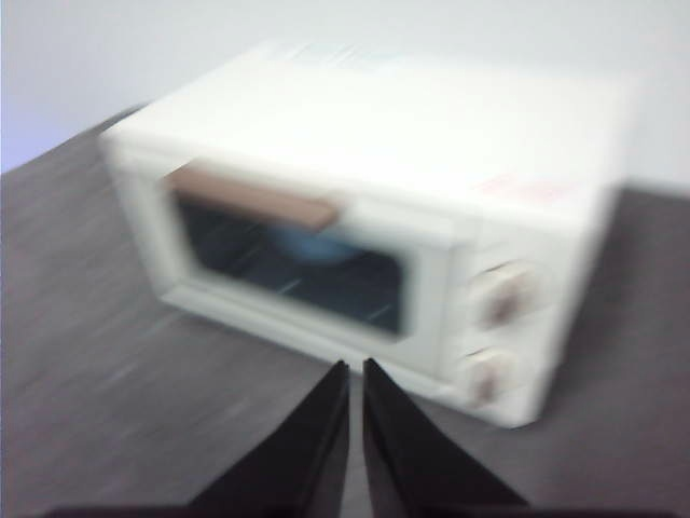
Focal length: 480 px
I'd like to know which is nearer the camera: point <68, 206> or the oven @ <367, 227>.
The oven @ <367, 227>.
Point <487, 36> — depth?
58.3 cm.
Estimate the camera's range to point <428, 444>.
8.1 cm.
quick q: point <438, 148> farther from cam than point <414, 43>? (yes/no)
No.
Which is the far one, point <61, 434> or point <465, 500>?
Point <61, 434>.
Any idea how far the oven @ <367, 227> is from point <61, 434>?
31.4 cm.
